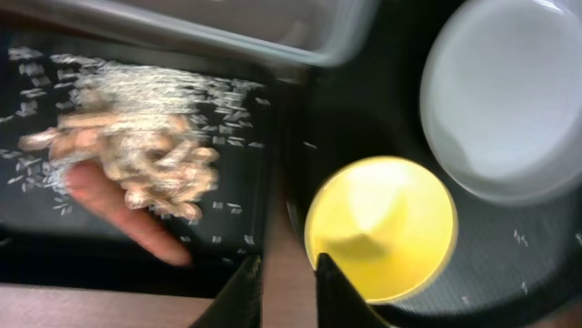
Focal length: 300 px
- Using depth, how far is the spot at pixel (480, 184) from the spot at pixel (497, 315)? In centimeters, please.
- That's roughly 14.8 centimeters.
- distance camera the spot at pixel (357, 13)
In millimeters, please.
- Roughly 248 millimeters.
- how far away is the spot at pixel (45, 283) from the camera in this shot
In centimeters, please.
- Its depth is about 26.3 centimeters.
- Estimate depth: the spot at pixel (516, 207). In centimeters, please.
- Approximately 29.2 centimeters.
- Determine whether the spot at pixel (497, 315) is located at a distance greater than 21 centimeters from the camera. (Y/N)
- Y
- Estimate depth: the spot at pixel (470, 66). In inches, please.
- It's 10.3 inches away.
